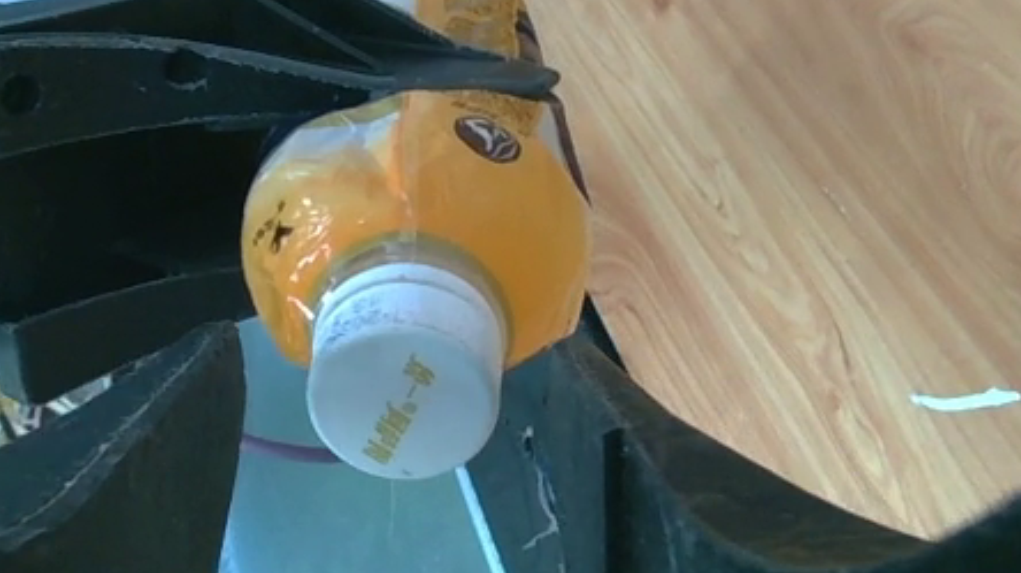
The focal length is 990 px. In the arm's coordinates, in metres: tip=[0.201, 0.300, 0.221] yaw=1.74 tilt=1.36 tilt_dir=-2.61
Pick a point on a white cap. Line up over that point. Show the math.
White cap: pixel (403, 362)
Going straight down, the gripper lands at: (392, 346)
Error right in the image: about 0.003 m
Error up in the image: about -0.002 m
Image right, in the arm's axes = (cos(yaw), sin(yaw)) = (cos(1.74), sin(1.74)) = (-0.168, 0.986)
Image up, in the arm's axes = (-sin(yaw), cos(yaw)) = (-0.986, -0.168)
Move = error right * image right + error up * image up = 0.003 * (-0.168, 0.986) + (-0.002) * (-0.986, -0.168) = (0.001, 0.003) m
New position = tip + move = (0.201, 0.300) + (0.001, 0.003) = (0.202, 0.303) m
Distance to move = sqrt(0.001^2 + 0.003^2) = 0.003 m
Lined up before moving (within 0.02 m)? 0.003 < 0.02, so yes
